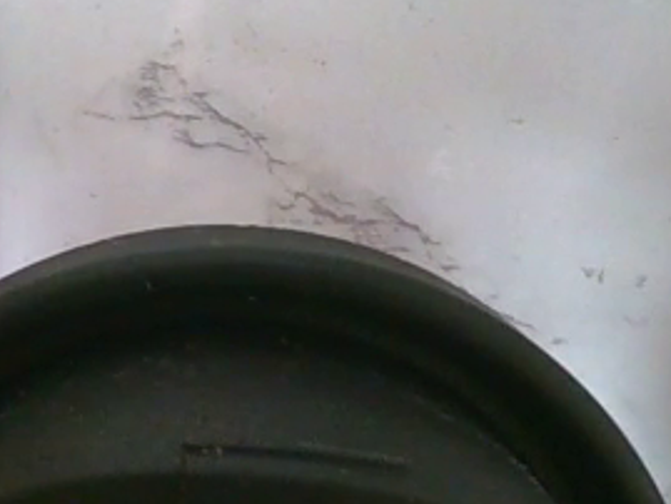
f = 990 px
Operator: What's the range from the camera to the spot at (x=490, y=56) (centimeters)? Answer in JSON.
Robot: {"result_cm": 19.4}
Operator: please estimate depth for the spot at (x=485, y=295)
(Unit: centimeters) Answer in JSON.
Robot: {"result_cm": 20.0}
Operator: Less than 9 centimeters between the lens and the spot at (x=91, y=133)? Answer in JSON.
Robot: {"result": false}
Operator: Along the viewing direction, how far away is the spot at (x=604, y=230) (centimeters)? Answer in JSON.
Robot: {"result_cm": 19.9}
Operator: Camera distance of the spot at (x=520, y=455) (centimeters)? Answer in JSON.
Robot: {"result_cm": 9.0}
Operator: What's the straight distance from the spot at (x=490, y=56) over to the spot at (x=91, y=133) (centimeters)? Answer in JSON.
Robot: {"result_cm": 7.8}
